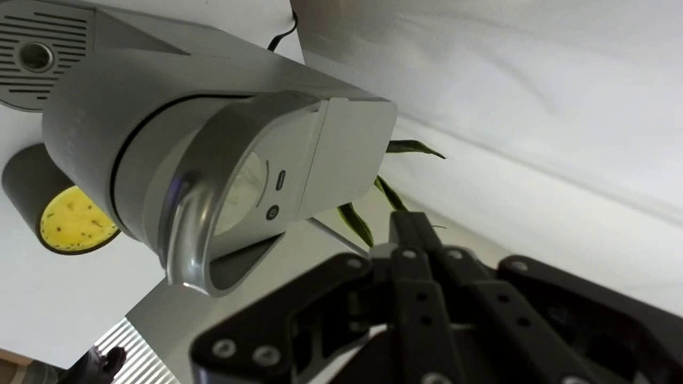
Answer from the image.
Input: At what distance from the camera does the point at [108, 201] appear? In inches, please.
Output: About 8.6 inches from the camera.
Input: At what distance from the camera does the handle near [195, 213] appear? In inches, please.
Output: About 7.1 inches from the camera.
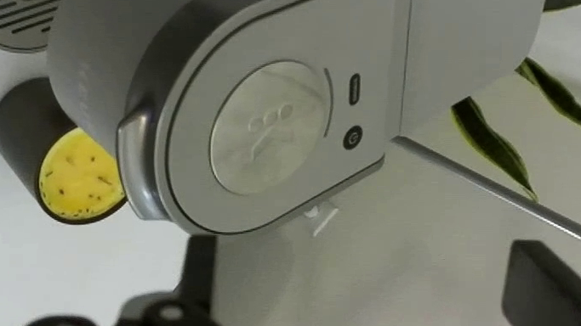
Input: At what distance from the camera does the closed lid near [271, 117] appear? In inches, please.
Output: About 10.4 inches from the camera.
Input: At what distance from the camera does the point at [67, 107] appear? In inches, please.
Output: About 10.6 inches from the camera.
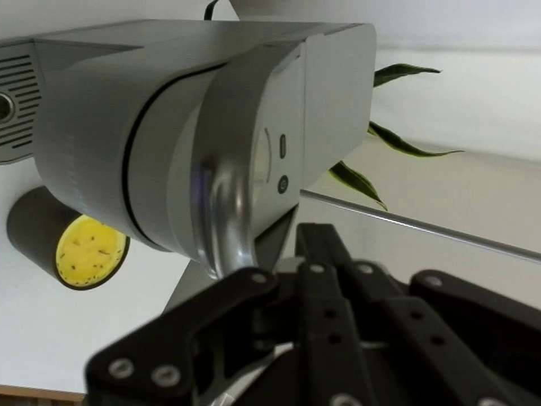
Input: At what distance from the camera does the buttons near [283, 184] appear? In inches, please.
Output: About 11.0 inches from the camera.
Input: At what distance from the camera does the point at [83, 75] appear? In inches, please.
Output: About 9.6 inches from the camera.
